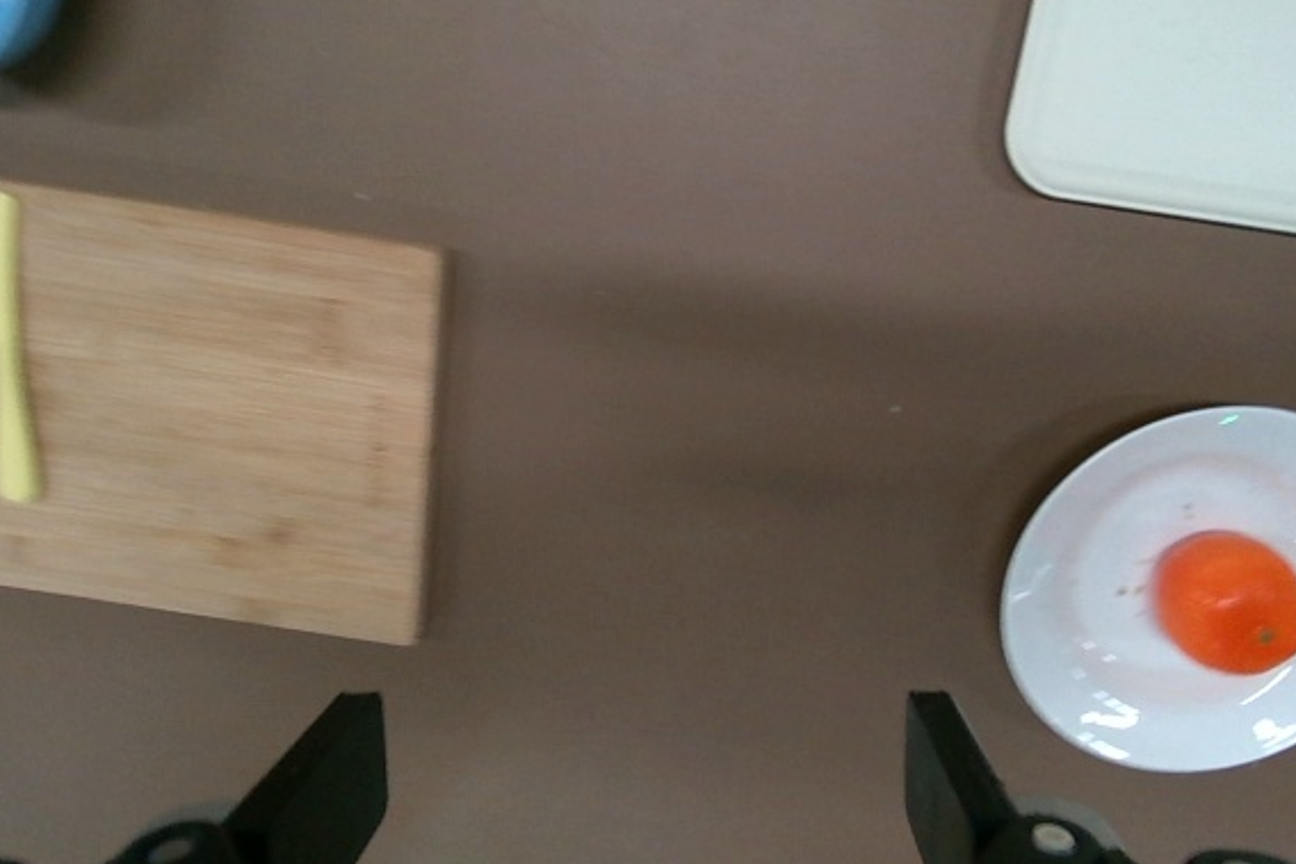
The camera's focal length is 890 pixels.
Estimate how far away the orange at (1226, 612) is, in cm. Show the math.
Actual size ≈ 7.5 cm
Edges: (1201, 664), (1261, 544)
Size in the image = √((1261 - 1201)² + (664 - 544)²) = 134 px
Distance = focal length · actual size / size in the image = 890 · 7.5 / 134 = 49.8 cm
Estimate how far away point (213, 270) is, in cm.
46.5
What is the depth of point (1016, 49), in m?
0.443
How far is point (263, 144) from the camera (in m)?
0.460
